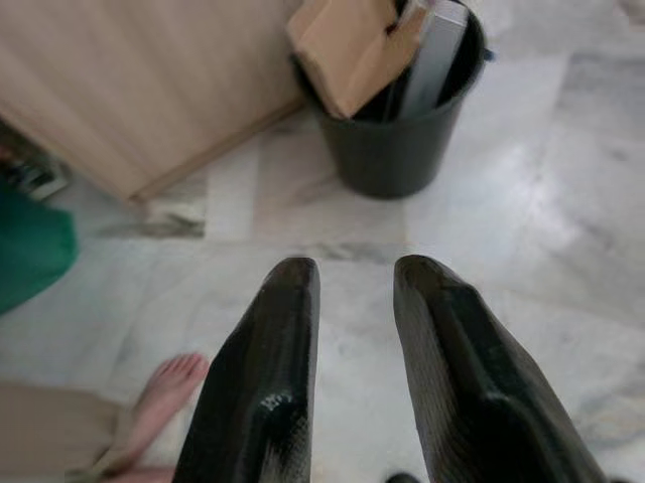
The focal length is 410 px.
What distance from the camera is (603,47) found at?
0.854 meters

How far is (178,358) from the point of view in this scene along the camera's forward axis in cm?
83.1

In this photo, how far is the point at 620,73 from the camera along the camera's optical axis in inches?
32.79

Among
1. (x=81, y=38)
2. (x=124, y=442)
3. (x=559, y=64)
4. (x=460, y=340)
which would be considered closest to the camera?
(x=460, y=340)

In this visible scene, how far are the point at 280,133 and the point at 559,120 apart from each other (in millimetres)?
597

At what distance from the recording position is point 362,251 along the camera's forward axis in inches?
33.23

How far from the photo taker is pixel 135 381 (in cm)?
83.4

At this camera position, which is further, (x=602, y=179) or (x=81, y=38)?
(x=602, y=179)

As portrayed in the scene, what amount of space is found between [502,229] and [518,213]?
0.147 feet

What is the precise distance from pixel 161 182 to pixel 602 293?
2.914ft

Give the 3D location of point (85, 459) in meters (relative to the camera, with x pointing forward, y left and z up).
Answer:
(0.626, 0.368, -0.337)

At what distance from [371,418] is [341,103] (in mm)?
523

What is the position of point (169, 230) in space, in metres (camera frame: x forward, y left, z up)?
(0.944, 0.359, 0.019)

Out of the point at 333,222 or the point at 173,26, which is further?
the point at 333,222

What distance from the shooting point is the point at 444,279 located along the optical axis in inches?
3.05

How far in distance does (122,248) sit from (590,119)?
103.8 centimetres

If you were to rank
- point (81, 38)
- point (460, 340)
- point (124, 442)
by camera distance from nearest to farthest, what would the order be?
point (460, 340), point (81, 38), point (124, 442)

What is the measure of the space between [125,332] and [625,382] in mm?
922

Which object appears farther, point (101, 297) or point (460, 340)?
point (101, 297)

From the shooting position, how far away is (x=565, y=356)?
66.2 cm

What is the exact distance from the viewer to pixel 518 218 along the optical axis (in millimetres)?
765

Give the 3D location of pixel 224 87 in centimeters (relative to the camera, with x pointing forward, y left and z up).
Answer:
(78.7, 19.5, 29.1)

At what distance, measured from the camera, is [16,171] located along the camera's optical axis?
2.955 feet
